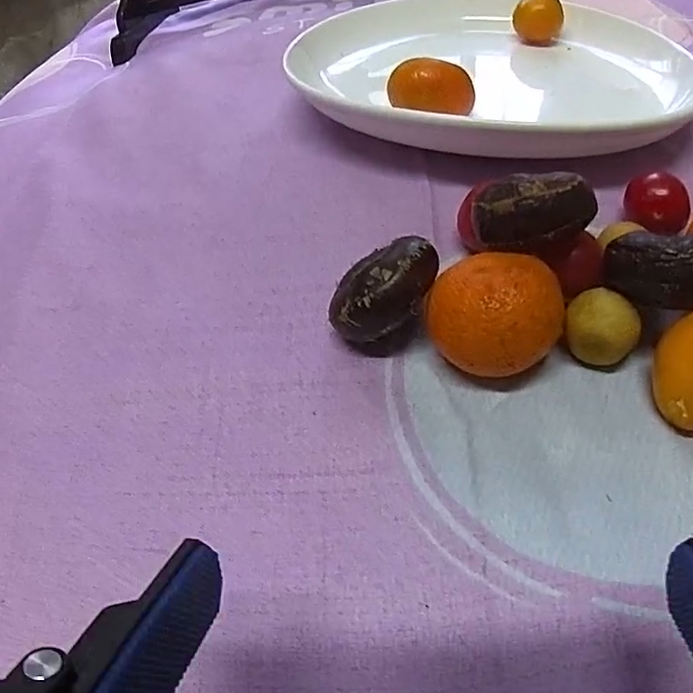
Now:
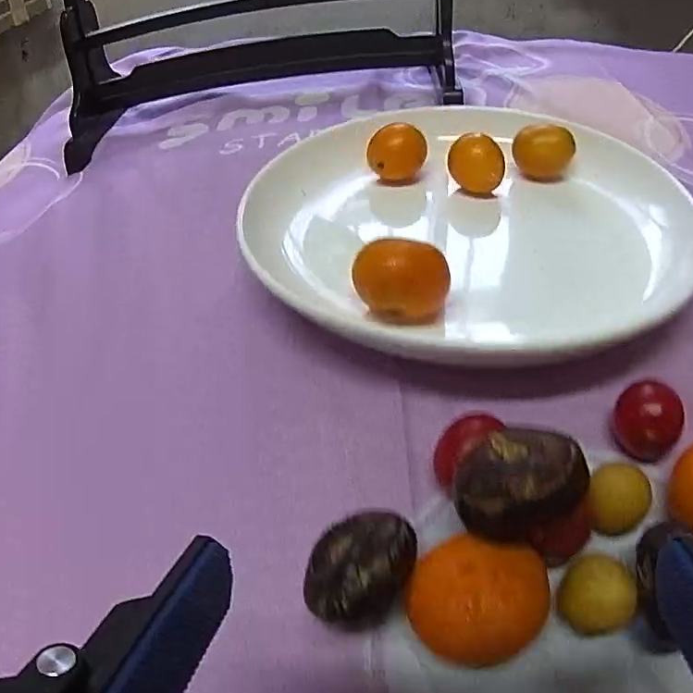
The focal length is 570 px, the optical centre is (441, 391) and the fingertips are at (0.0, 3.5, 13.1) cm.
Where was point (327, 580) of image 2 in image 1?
[351, 289]
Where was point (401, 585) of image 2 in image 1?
[422, 293]
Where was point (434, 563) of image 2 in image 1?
[453, 272]
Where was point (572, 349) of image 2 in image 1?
[582, 130]
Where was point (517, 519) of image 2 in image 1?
[529, 220]
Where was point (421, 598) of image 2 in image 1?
[439, 296]
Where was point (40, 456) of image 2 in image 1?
[83, 252]
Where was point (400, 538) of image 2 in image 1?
[422, 247]
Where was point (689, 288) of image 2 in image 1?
out of view
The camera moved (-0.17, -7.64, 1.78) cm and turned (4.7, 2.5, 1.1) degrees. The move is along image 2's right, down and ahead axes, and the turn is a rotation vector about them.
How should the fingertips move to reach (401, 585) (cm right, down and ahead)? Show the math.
Match in image 1: (422, 293)
Lens distortion: small
Corrected for the turn = (422, 293) rotated by (-4.7, -2.5, -1.1) degrees = (396, 341)
Shift in y = 341 - 585 = -244 px
Pixels from centre = 341 - 391 = -50 px
Depth = (focal length * move down - pixels from centre * move ahead) / shift = (570 * (-7.64) - (-50) * 1.78) / (-244) = (-4354.8 - (-89)) / (-244) = -4265.8 / (-244) = 17.5 cm
Right of the camera: about -1.3 cm
Down from the camera: about 6.2 cm
From the fingertips = (right, down, depth) - fingertips = (-1.3, 6.2, 17.5) - (0.0, 3.5, 13.1) = (-1.3, 2.7, 4.4) cm
Is that point where the fingertips would close? no
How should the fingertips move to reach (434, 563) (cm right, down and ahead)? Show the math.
Match in image 1: (453, 272)
Lens distortion: small
Corrected for the turn = (453, 272) rotated by (-4.7, -2.5, -1.1) degrees = (426, 320)
Shift in y = 320 - 563 = -243 px
Pixels from centre = 320 - 391 = -71 px
Depth = (focal length * move down - pixels from centre * move ahead) / shift = (570 * (-7.64) - (-71) * 1.78) / (-243) = (-4354.8 - (-126.38)) / (-243) = -4228.42 / (-243) = 17.4 cm
Right of the camera: about -0.2 cm
Down from the camera: about 5.4 cm
From the fingertips = (right, down, depth) - fingertips = (-0.2, 5.4, 17.4) - (0.0, 3.5, 13.1) = (-0.2, 1.9, 4.3) cm
Is that point where the fingertips would close? no
